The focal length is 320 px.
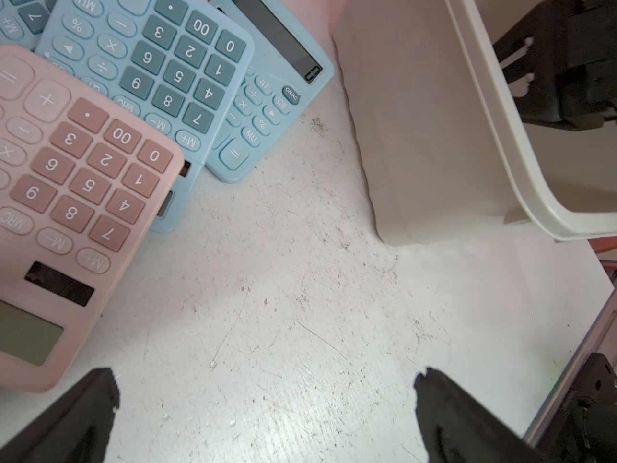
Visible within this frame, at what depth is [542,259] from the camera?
0.462 metres

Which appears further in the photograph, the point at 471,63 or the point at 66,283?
the point at 471,63

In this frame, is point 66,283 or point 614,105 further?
point 614,105

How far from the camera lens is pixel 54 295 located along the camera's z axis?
15.2 centimetres

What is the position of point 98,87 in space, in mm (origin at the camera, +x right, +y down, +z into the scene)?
(-132, -84, 179)

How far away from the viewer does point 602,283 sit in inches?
20.75

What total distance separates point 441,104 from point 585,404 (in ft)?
1.149

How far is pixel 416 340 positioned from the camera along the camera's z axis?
1.036 ft

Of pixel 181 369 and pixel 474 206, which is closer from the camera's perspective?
pixel 181 369

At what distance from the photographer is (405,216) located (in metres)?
0.284

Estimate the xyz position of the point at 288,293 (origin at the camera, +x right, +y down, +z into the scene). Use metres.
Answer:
(-0.018, 0.045, 0.257)

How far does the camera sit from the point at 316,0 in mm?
367

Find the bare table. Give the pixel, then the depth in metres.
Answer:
(274, 282), 0.253 metres

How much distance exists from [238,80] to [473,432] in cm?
21.0

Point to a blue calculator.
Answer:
[149, 53]

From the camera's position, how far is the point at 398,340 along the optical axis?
1.000ft

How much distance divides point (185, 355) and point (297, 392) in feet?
0.282

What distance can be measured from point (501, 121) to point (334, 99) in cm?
17.8

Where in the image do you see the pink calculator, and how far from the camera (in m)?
[0, 203], 0.144 m

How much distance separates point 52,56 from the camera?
168 millimetres
